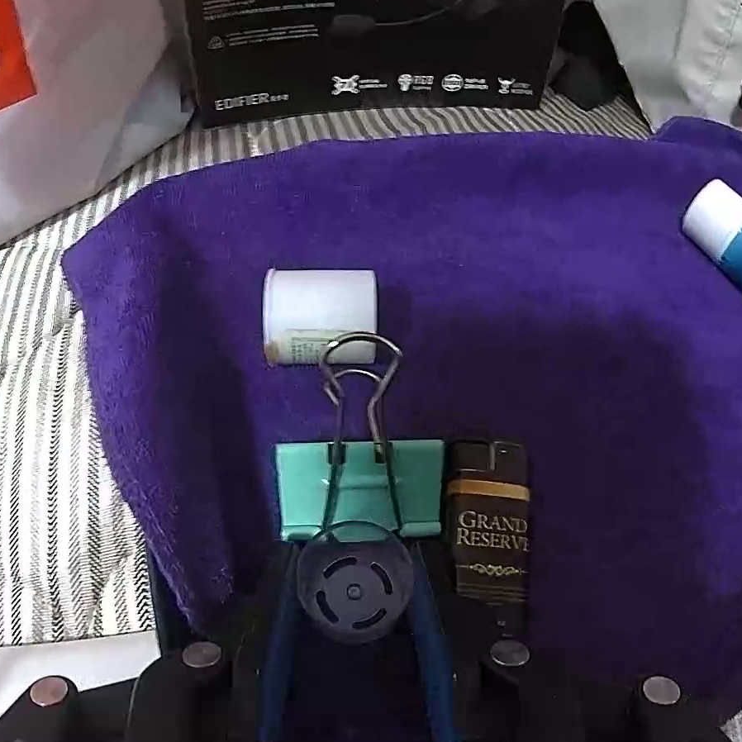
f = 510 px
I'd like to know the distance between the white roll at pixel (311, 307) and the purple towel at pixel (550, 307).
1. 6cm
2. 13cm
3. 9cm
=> 3
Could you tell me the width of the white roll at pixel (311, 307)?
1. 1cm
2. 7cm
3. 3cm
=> 3
